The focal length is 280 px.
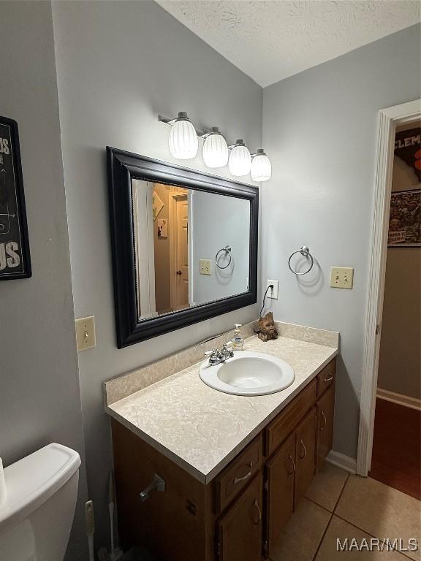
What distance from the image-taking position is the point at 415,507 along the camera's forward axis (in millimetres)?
1477

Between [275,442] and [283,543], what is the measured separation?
632mm

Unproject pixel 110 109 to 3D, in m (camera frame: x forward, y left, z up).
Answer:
(1.05, 0.38, 0.64)

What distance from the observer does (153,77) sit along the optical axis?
3.88 ft

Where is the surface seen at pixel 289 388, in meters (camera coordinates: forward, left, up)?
(1.21, -0.34, -0.47)

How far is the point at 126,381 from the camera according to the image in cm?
116

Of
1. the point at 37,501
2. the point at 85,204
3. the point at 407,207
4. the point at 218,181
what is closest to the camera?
the point at 37,501

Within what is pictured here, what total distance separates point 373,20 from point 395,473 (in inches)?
95.7

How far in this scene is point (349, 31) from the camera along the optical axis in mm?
1344

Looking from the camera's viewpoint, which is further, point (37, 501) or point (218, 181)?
point (218, 181)

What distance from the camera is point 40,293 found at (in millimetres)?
874

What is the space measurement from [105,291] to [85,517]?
850 millimetres

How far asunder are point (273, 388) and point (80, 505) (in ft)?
2.78

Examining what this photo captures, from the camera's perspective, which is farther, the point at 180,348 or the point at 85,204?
the point at 180,348

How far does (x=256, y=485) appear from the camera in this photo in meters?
1.05

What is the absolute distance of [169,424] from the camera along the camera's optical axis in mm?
1002

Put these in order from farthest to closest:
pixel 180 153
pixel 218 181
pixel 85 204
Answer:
pixel 218 181 > pixel 180 153 > pixel 85 204

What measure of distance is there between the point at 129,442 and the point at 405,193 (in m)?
2.69

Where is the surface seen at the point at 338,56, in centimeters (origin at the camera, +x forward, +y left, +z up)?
(151, -69, 121)

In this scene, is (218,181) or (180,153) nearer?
(180,153)

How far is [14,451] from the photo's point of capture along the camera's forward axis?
0.86 m

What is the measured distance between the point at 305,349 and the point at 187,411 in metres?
0.88

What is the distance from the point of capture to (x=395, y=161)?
2354mm
